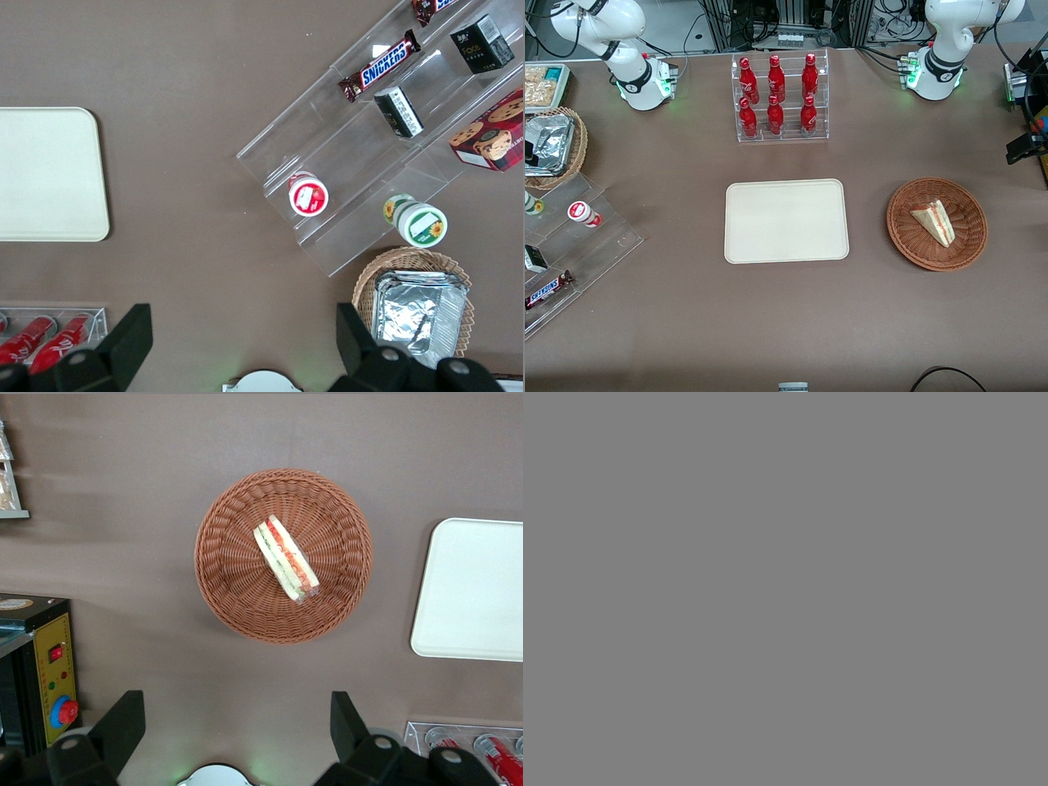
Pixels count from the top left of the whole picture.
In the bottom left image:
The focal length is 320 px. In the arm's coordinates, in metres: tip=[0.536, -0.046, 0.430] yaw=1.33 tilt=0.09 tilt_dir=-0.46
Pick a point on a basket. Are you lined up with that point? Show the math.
Basket: pixel (237, 609)
Spot straight below the gripper: (260, 565)
Offset right in the image: about -0.042 m
Offset up in the image: about -0.077 m
Image right, in the arm's axes = (cos(yaw), sin(yaw)) = (cos(1.33), sin(1.33)) = (0.238, 0.971)
Image up, in the arm's axes = (-sin(yaw), cos(yaw)) = (-0.971, 0.238)
Move = offset right * image right + offset up * image up = -0.042 * (0.238, 0.971) + (-0.077) * (-0.971, 0.238) = (0.065, -0.059) m
Target = tip + move = (0.536, -0.046) + (0.065, -0.059) = (0.601, -0.105) m
Distance to move = sqrt(0.065^2 + (-0.059)^2) = 0.088 m
Lined up (within 0.02 m)? 0.088 >= 0.02, so no
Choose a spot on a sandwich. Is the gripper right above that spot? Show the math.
Sandwich: pixel (285, 558)
Spot straight below the gripper: (260, 565)
Offset right in the image: about 0.041 m
Offset up in the image: about 0.025 m
Image right, in the arm's axes = (cos(yaw), sin(yaw)) = (cos(1.33), sin(1.33)) = (0.238, 0.971)
Image up, in the arm's axes = (-sin(yaw), cos(yaw)) = (-0.971, 0.238)
Move = offset right * image right + offset up * image up = 0.041 * (0.238, 0.971) + 0.025 * (-0.971, 0.238) = (-0.015, 0.046) m
Target = tip + move = (0.536, -0.046) + (-0.015, 0.046) = (0.521, 0.000) m
Distance to move = sqrt((-0.015)^2 + 0.046^2) = 0.048 m
Lined up (within 0.02 m)? 0.048 >= 0.02, so no
